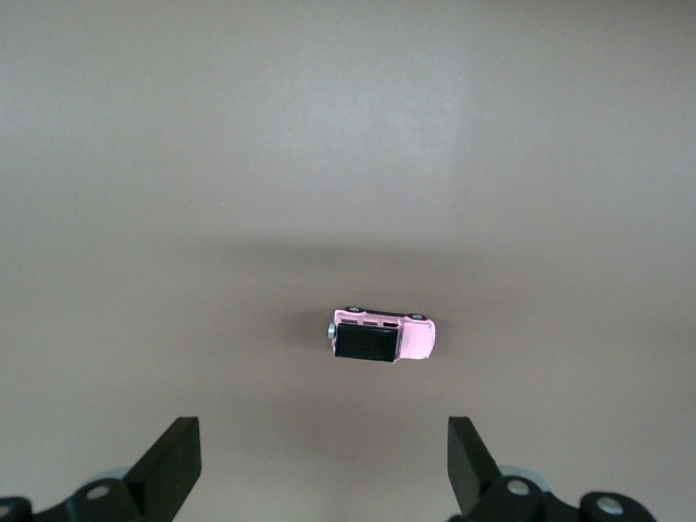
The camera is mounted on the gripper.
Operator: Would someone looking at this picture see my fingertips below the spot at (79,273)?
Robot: yes
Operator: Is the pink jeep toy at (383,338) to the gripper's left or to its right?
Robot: right
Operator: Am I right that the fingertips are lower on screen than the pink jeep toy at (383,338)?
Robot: yes
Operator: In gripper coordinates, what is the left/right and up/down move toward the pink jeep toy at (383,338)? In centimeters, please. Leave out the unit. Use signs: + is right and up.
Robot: 4.7, -5.0
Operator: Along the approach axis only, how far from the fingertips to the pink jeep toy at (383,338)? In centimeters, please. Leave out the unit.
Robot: 31.9
